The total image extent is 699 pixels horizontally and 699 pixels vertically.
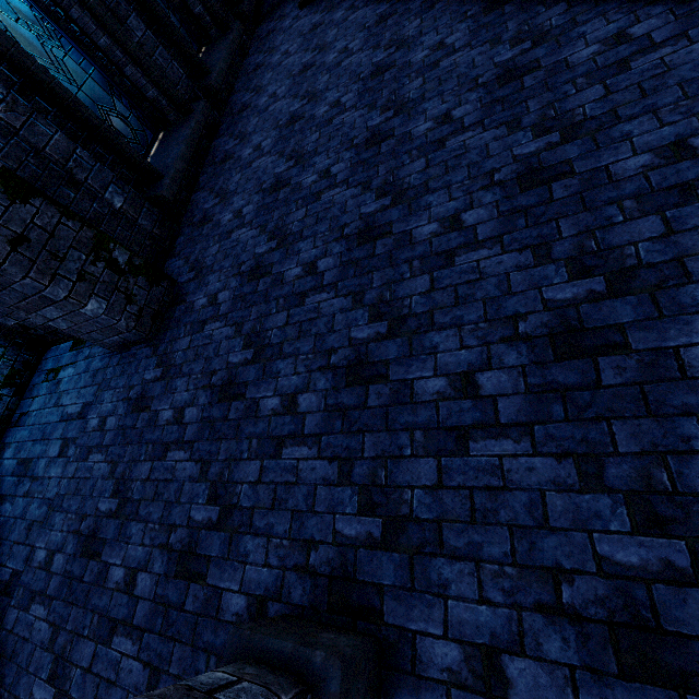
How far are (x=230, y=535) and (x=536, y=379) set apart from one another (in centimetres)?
256

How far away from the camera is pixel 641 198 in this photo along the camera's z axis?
92.2 inches

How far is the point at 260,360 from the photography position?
3.50 meters

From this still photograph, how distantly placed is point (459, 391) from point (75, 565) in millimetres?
4173

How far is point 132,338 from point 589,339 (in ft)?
16.5

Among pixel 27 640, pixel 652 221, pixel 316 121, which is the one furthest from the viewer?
pixel 316 121

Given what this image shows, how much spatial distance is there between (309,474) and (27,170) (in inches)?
192

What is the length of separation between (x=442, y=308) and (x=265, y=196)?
3420mm

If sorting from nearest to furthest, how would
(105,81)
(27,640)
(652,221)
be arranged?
(652,221) → (27,640) → (105,81)

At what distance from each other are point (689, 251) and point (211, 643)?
13.2ft

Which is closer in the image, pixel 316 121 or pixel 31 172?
pixel 31 172

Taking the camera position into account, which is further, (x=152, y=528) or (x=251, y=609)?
(x=152, y=528)

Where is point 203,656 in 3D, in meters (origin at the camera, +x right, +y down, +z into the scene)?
(-1.03, 2.17, 2.47)

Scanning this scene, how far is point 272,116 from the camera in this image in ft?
19.7

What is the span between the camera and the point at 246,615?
2.45m

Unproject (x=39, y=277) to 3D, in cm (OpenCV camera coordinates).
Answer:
(-325, -75, 366)

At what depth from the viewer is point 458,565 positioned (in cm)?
197

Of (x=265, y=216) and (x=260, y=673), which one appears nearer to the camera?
(x=260, y=673)

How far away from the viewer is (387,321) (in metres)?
2.94

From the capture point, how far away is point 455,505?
6.90ft

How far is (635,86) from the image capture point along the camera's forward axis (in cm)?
273

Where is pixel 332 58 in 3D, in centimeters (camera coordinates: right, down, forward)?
(-28, -483, 580)

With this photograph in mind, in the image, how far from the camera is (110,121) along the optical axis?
5.55 m
